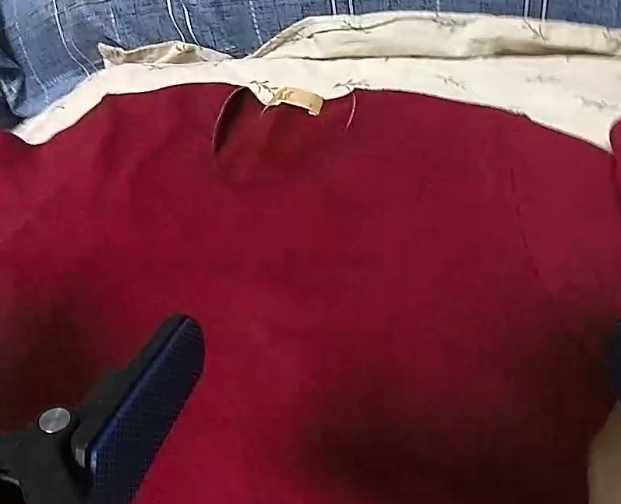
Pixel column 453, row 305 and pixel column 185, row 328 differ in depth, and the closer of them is pixel column 185, row 328.
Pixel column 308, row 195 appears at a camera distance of 27.2 cm.
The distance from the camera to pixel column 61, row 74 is 46.8 cm.
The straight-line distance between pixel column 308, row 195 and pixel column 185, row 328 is 17.1 cm.
